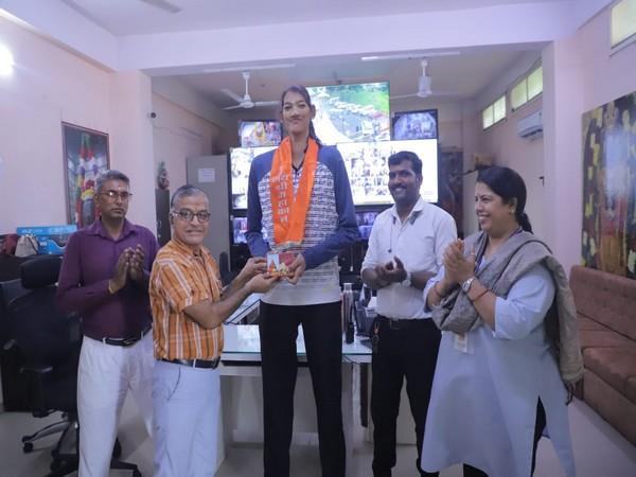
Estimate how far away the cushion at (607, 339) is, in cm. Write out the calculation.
Edges: (580, 343), (635, 341)
Real size: about 39.0 cm
Size in the image = sqrt((635 - 580)^2 + (343 - 341)^2) = 55 px
Focal length: about 430 px
Distance = focal length * real size / size in the image = 430 * 39.0 / 55 = 304.9 cm
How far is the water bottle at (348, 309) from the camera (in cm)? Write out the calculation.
Edges: (348, 282), (349, 344)
Real size: about 33.5 cm
Size in the image = sqrt((349 - 348)^2 + (344 - 282)^2) = 62 px
Distance = focal length * real size / size in the image = 430 * 33.5 / 62 = 232.3 cm
